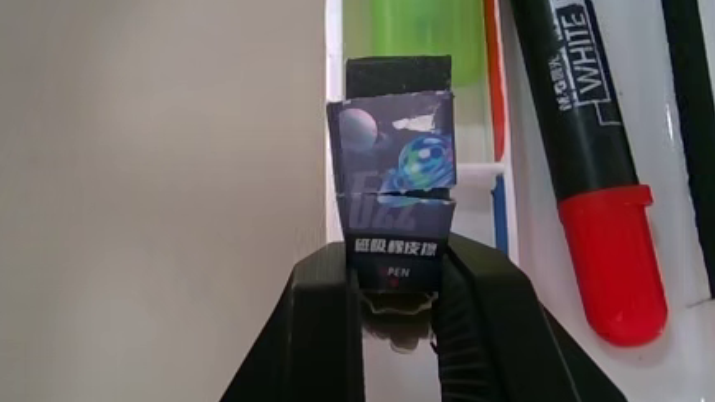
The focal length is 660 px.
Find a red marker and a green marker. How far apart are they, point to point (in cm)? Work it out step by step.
Red marker: pixel (603, 201), depth ≈ 14.0 cm
Green marker: pixel (429, 10), depth ≈ 14.8 cm
Difference across the image ≈ 5.7 cm
Depth difference = 14.8 - 14.0 = 0.8 cm
Distance = √(difference across the image² + depth difference²) = √(5.7² + 0.8²) = 5.8 cm
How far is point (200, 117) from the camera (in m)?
0.163
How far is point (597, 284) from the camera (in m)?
0.141
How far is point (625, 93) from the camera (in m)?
0.160
